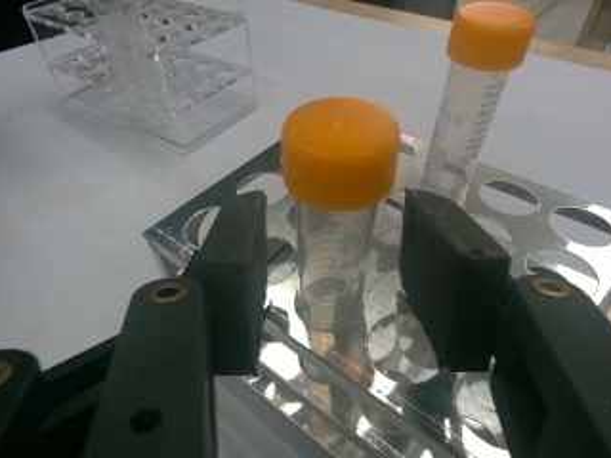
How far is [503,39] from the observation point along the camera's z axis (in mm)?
105

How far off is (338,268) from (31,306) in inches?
7.44

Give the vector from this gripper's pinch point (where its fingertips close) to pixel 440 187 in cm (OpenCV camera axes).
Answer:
(3.8, -2.1, 3.1)

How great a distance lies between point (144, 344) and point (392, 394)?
0.202 feet

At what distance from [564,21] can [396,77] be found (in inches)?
106.77

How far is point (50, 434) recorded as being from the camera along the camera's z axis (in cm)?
6.0

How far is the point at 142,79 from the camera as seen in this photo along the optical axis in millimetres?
280

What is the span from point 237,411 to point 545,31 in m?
2.812

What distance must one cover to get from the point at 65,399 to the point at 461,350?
69mm

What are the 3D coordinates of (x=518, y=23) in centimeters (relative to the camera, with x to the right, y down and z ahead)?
(5.5, -5.3, 10.5)

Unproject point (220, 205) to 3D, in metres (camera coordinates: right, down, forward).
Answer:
(-0.029, -0.008, 0.143)

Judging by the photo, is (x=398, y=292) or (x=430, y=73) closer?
(x=398, y=292)

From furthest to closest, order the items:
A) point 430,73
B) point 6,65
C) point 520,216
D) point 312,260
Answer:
1. point 6,65
2. point 430,73
3. point 520,216
4. point 312,260

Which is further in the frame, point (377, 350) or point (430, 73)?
point (430, 73)

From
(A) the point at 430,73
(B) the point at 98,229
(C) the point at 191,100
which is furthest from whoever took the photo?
(A) the point at 430,73

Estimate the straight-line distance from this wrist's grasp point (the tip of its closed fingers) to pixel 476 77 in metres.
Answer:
0.061

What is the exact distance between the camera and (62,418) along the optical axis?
6.2cm

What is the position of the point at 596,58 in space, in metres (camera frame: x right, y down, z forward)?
(0.308, -0.181, 0.435)

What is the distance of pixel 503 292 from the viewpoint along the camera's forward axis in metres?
0.074

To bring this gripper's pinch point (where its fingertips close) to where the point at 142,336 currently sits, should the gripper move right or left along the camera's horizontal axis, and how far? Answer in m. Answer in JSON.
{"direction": "left", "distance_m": 0.033}

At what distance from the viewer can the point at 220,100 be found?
326 mm

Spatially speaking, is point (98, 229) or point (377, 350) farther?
point (98, 229)

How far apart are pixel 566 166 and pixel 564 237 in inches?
7.00

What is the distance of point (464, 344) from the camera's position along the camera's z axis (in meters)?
0.078

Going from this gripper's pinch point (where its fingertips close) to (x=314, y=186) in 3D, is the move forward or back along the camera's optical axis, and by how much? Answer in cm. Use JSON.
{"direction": "back", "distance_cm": 4.3}

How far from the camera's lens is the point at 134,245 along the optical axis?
233 mm

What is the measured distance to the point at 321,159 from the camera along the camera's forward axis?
0.219 feet
